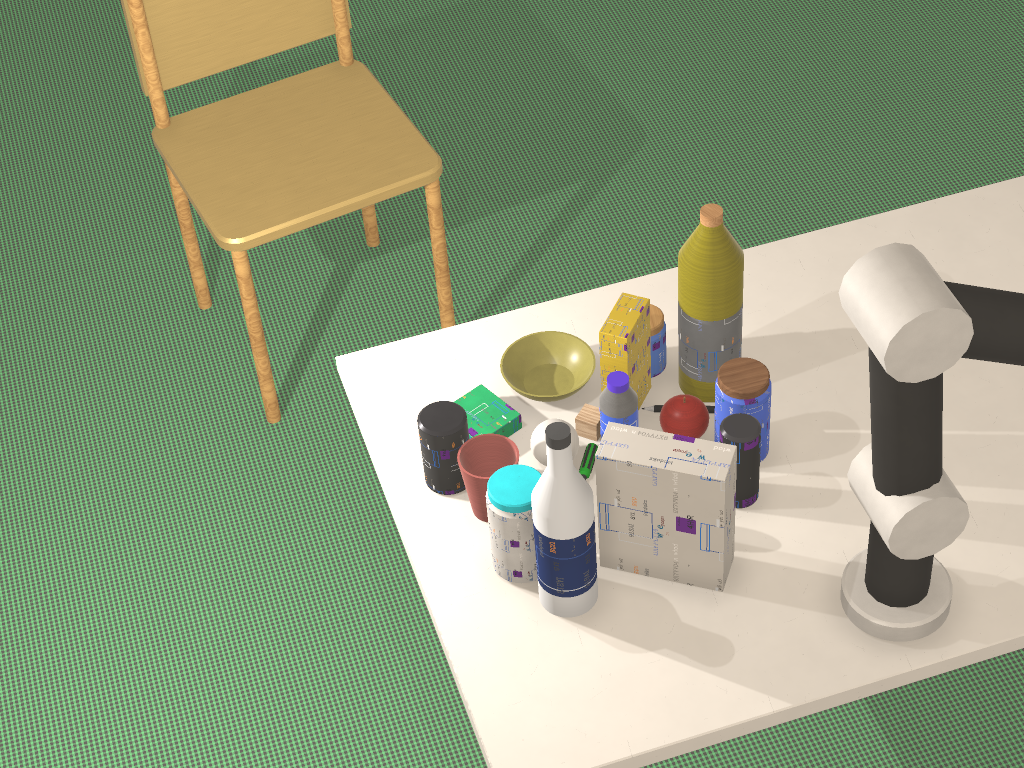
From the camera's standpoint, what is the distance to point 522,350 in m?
2.776

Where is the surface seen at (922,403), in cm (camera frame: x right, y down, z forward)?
(45.4, 2.2, 213.5)

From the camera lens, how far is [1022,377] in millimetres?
2710

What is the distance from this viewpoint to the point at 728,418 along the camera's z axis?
2.502 m

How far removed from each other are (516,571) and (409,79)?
2251 mm

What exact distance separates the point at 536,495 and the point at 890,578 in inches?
17.49

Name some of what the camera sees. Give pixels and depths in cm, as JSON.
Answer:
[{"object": "bottle", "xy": [564, 531], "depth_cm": 233.9}, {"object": "cup", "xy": [482, 465], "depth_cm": 258.3}]

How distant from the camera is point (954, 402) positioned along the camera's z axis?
8.805 feet

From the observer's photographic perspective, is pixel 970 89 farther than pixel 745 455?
Yes

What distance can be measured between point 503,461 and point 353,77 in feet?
4.516

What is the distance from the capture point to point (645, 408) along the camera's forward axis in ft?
8.869

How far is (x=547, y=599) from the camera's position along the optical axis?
2.446 metres

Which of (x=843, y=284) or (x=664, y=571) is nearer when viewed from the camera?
(x=843, y=284)

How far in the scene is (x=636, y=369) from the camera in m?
2.649

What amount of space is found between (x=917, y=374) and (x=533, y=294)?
191.3 cm

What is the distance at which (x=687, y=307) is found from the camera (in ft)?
8.556

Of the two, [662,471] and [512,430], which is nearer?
[662,471]

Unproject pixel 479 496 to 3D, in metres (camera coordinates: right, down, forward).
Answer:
(-0.043, 0.148, 2.535)
